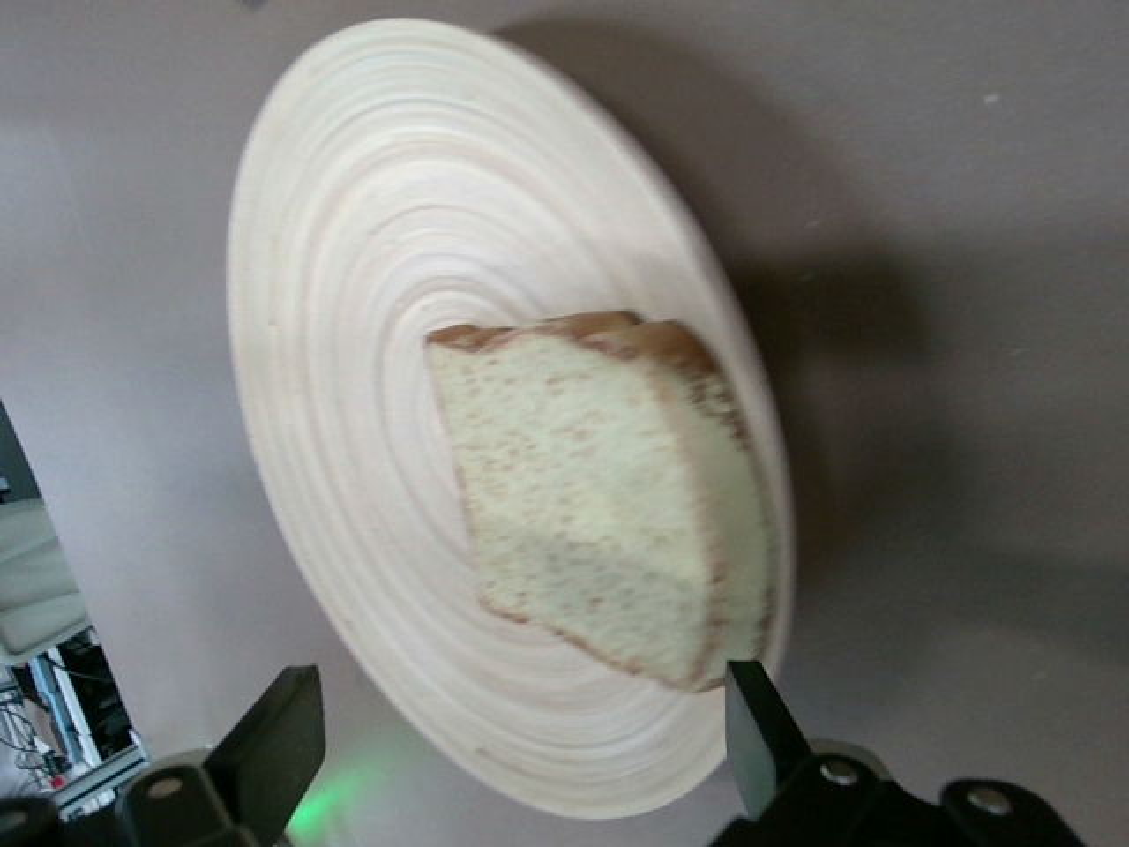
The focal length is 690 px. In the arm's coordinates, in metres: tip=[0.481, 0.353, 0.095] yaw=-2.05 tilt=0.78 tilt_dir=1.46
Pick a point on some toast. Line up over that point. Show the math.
Toast: at (590, 512)
Going straight down, the gripper lands at: (632, 593)
Gap right in the picture ≈ -0.019 m
Gap up in the picture ≈ 0.017 m
Picture right, in the arm's axes = (cos(yaw), sin(yaw)) = (cos(-2.05), sin(-2.05)) = (-0.461, -0.887)
Picture up, in the arm's axes = (-sin(yaw), cos(yaw)) = (0.887, -0.461)
Move = gap right * picture right + gap up * picture up = -0.019 * (-0.461, -0.887) + 0.017 * (0.887, -0.461) = (0.024, 0.009) m
Target = tip + move = (0.481, 0.353) + (0.024, 0.009) = (0.505, 0.362) m
Length of the move = sqrt(0.024^2 + 0.009^2) = 0.026 m
Lined up before moving (within 0.02 m)? 0.026 >= 0.02, so no
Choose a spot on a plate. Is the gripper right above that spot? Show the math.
Plate: at (390, 232)
Going straight down, the gripper lands at: (632, 593)
Gap right in the picture ≈ -0.143 m
Gap up in the picture ≈ 0.090 m
Picture right, in the arm's axes = (cos(yaw), sin(yaw)) = (cos(-2.05), sin(-2.05)) = (-0.461, -0.887)
Picture up, in the arm's axes = (-sin(yaw), cos(yaw)) = (0.887, -0.461)
Move = gap right * picture right + gap up * picture up = -0.143 * (-0.461, -0.887) + 0.090 * (0.887, -0.461) = (0.146, 0.085) m
Target = tip + move = (0.481, 0.353) + (0.146, 0.085) = (0.627, 0.438) m
Length of the move = sqrt(0.146^2 + 0.085^2) = 0.169 m
Lined up (within 0.02 m)? 0.169 >= 0.02, so no
